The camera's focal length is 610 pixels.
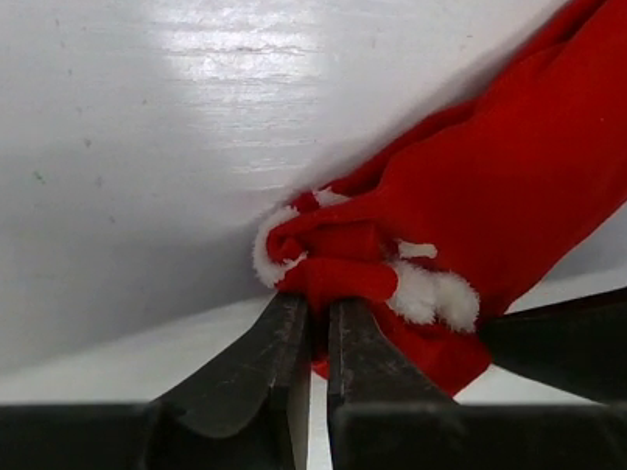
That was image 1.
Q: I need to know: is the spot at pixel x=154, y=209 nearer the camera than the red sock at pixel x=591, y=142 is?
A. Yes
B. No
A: A.
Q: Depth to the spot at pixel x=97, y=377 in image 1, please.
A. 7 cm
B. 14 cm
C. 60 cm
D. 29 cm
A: B.
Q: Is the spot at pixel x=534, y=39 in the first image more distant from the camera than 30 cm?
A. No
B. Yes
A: A.
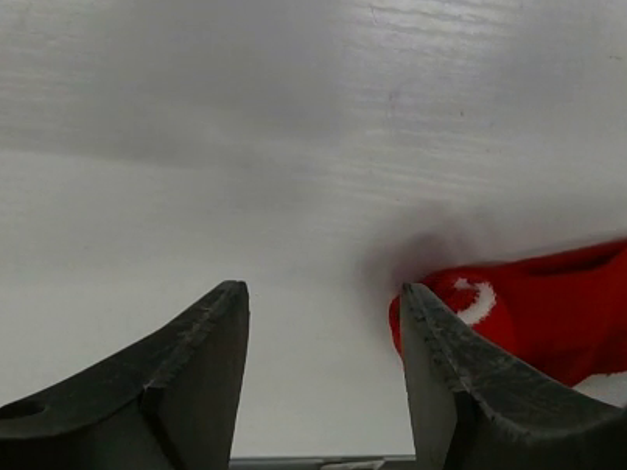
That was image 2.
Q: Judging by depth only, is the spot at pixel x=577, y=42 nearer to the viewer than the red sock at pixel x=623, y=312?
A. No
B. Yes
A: B.
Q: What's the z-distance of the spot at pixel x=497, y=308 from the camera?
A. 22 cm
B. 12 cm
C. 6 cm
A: A.
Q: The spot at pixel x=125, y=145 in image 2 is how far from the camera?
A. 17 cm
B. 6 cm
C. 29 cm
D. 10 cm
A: A.
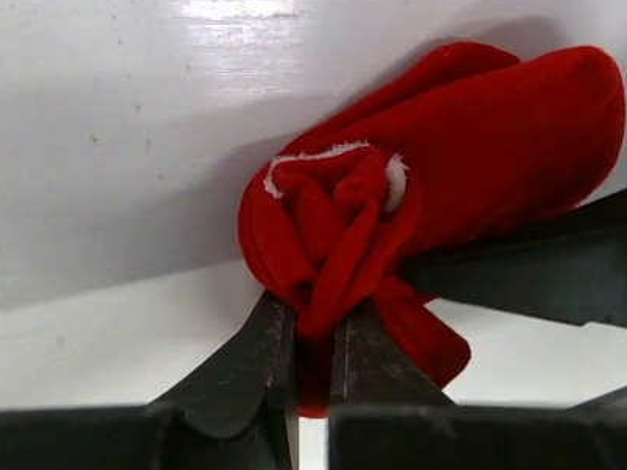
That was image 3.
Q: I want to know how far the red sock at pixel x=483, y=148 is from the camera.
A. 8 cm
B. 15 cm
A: B.
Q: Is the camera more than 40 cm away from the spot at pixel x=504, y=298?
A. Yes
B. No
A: B.
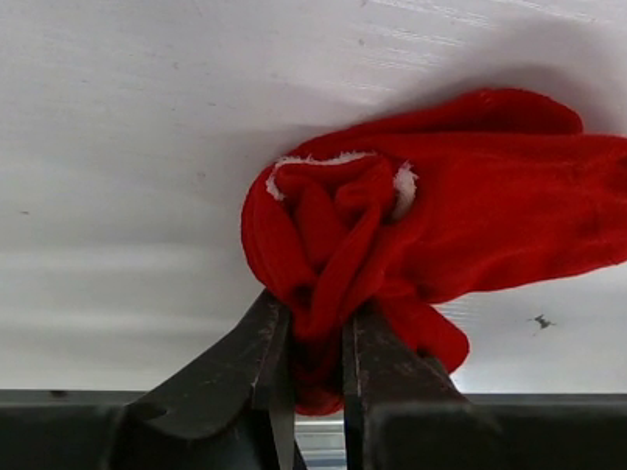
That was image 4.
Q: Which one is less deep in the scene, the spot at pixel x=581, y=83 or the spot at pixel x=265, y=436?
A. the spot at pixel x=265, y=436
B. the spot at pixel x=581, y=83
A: A.
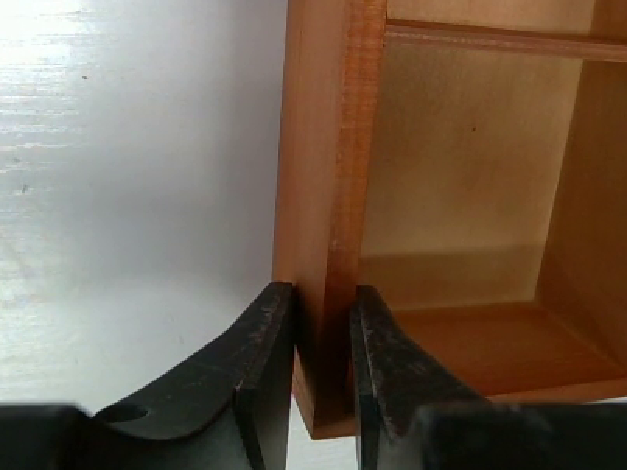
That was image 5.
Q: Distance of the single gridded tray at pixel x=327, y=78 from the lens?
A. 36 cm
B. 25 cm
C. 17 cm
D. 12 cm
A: D.
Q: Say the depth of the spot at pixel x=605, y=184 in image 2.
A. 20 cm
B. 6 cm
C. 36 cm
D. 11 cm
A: A.
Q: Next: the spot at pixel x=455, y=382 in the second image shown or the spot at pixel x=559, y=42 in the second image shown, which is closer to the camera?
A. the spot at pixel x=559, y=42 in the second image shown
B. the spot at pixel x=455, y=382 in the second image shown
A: B.
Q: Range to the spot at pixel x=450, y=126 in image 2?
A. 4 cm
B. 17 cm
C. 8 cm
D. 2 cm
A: B.
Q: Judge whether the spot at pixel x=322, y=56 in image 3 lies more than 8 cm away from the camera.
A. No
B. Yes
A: B.
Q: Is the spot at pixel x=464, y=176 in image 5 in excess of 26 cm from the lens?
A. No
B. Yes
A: A.
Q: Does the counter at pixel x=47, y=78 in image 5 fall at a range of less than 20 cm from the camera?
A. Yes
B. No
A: A.
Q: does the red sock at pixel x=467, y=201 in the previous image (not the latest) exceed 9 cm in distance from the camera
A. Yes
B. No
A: A.
